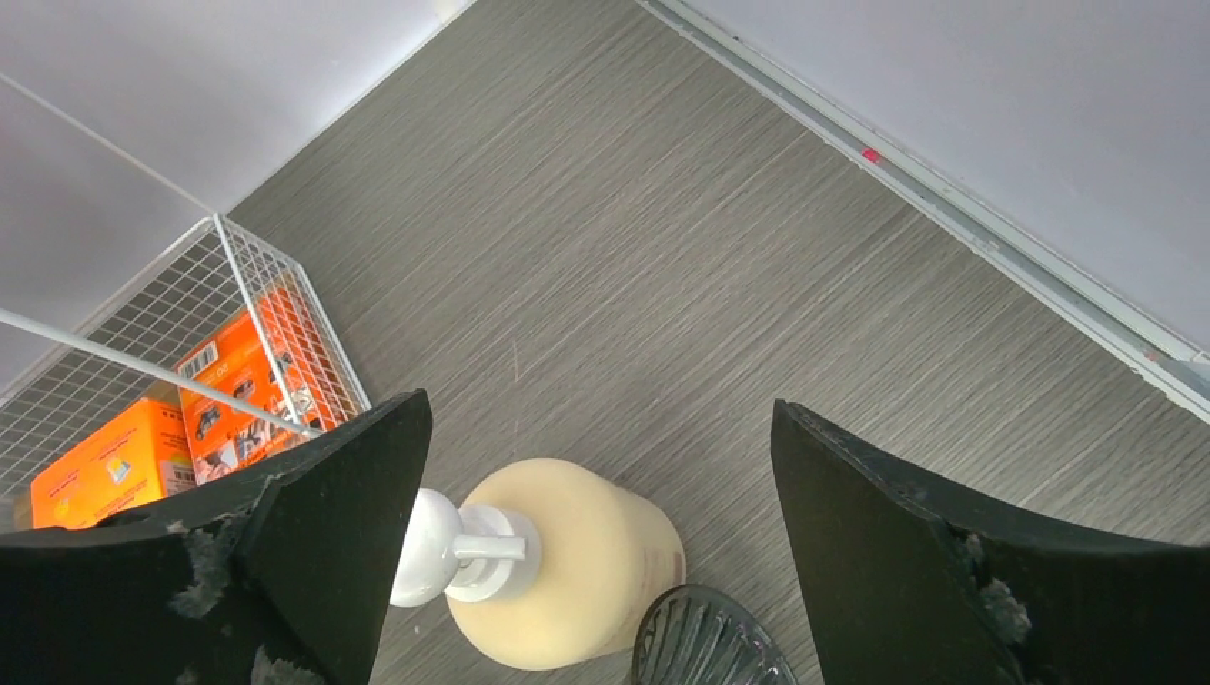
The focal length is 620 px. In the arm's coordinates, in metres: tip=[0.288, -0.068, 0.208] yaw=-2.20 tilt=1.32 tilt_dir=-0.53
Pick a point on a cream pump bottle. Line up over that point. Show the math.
Cream pump bottle: pixel (552, 560)
Going straight down, the gripper lands at: (736, 521)
Offset right in the image ≈ -0.042 m
Offset up in the image ≈ -0.028 m
Image right, in the arm's axes = (cos(yaw), sin(yaw)) = (cos(-2.20), sin(-2.20)) = (-0.589, -0.808)
Image up, in the arm's axes = (-sin(yaw), cos(yaw)) = (0.808, -0.589)
Move = offset right · image right + offset up · image up = -0.042 · (-0.589, -0.808) + (-0.028) · (0.808, -0.589) = (0.002, 0.050) m
Target = tip + move = (0.288, -0.068) + (0.002, 0.050) = (0.290, -0.018) m
Distance to move = √(0.002² + 0.050²) = 0.050 m
Lined up already (within 0.02 m)? 0.050 ≥ 0.02, so no
